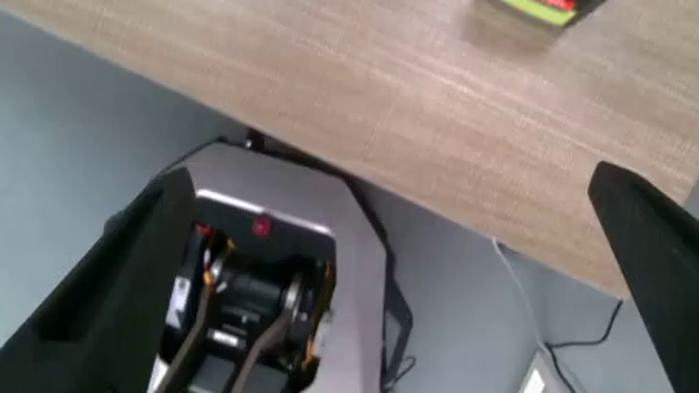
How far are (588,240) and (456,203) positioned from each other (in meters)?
0.089

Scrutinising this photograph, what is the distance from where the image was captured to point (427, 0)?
325 millimetres

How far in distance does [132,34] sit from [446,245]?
0.801 metres

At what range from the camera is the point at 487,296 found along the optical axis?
1041 millimetres

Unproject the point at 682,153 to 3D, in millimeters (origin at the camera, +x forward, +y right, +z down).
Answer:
(319, 211, -27)

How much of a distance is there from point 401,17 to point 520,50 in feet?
0.257

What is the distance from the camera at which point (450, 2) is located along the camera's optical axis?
12.74 inches

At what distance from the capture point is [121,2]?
0.344 metres

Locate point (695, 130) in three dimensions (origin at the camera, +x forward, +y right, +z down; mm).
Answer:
(317, 217, -41)

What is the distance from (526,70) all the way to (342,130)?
0.406 feet

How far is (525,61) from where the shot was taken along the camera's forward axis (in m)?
0.323

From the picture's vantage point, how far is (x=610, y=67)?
1.045ft

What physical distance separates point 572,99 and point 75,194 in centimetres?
103.9

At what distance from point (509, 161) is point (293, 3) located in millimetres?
175

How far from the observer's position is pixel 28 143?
1.068 m

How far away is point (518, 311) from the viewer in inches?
40.92

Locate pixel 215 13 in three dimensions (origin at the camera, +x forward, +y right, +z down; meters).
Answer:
(0.339, -0.089, -0.122)

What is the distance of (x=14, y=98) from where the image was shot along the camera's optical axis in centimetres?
106.5

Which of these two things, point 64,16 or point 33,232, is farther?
point 33,232

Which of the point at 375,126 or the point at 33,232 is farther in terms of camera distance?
the point at 33,232

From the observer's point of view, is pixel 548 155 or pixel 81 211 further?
pixel 81 211
